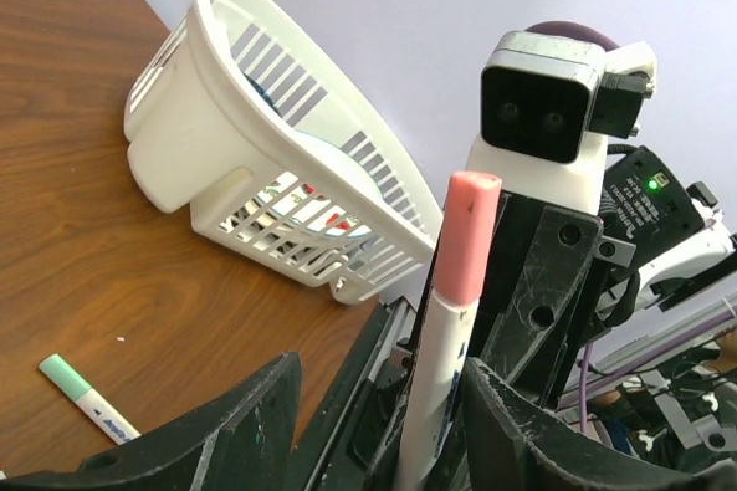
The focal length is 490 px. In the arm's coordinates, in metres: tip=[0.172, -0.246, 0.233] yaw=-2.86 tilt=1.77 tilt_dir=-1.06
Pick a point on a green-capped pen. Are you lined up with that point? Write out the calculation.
Green-capped pen: at (87, 400)
Going straight down, the gripper lands: below the image
Gap right in the image ≈ -0.034 m
Gap up in the image ≈ 0.102 m
Image right, in the arm's axes = (cos(yaw), sin(yaw)) = (cos(-2.86), sin(-2.86)) = (-0.961, -0.278)
Image up, in the arm's axes = (-sin(yaw), cos(yaw)) = (0.278, -0.961)
Move = gap right · image right + gap up · image up = -0.034 · (-0.961, -0.278) + 0.102 · (0.278, -0.961) = (0.061, -0.089) m
New position = tip + move = (0.172, -0.246) + (0.061, -0.089) = (0.233, -0.335) m
Distance to move = √(0.061² + (-0.089)²) = 0.108 m
Lined up (within 0.02 m)? 0.108 ≥ 0.02, so no
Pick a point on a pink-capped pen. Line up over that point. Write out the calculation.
Pink-capped pen: at (438, 344)
Going straight down, the gripper lands: below the image
Gap right in the image ≈ -0.003 m
Gap up in the image ≈ -0.014 m (measured parallel to the ground, though from here the point appears above the landing spot)
Image right, in the arm's axes = (cos(yaw), sin(yaw)) = (cos(-2.86), sin(-2.86)) = (-0.961, -0.278)
Image up, in the arm's axes = (-sin(yaw), cos(yaw)) = (0.278, -0.961)
Move = gap right · image right + gap up · image up = -0.003 · (-0.961, -0.278) + (-0.014) · (0.278, -0.961) = (-0.001, 0.014) m
New position = tip + move = (0.172, -0.246) + (-0.001, 0.014) = (0.171, -0.232) m
Distance to move = √((-0.001)² + 0.014²) = 0.014 m
Lined up before moving (within 0.02 m)? 0.014 < 0.02, so yes
